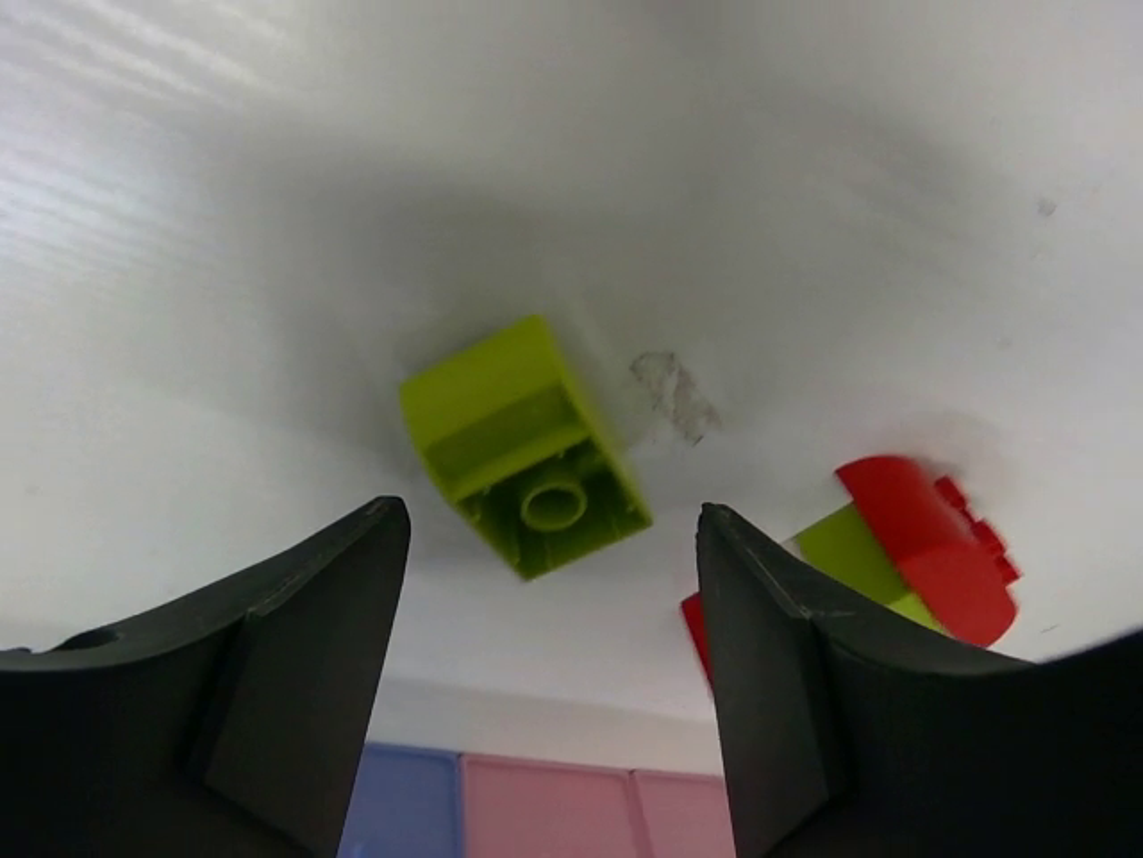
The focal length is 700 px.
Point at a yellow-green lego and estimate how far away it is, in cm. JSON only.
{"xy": [513, 445], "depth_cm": 12.9}
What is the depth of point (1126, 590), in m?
0.251
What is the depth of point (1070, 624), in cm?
26.0
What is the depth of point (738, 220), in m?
0.130
